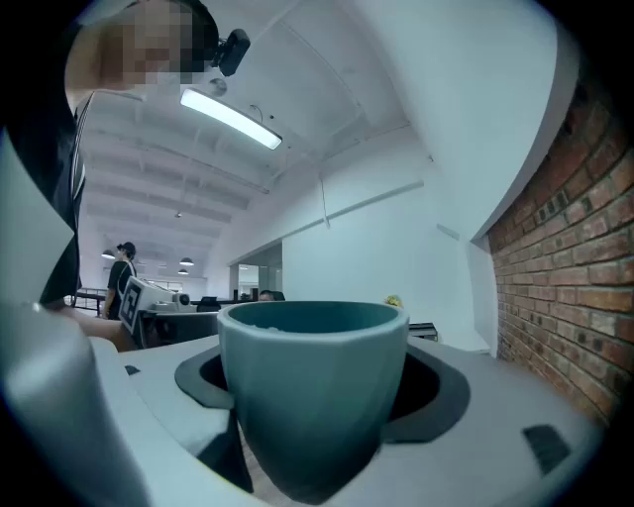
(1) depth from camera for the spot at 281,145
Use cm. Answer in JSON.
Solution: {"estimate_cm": 214.0}
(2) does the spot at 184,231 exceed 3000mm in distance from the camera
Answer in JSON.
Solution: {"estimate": true}
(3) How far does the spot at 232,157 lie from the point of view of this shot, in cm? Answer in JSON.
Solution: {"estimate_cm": 236.4}
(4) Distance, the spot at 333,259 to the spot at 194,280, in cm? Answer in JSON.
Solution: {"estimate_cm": 706.4}
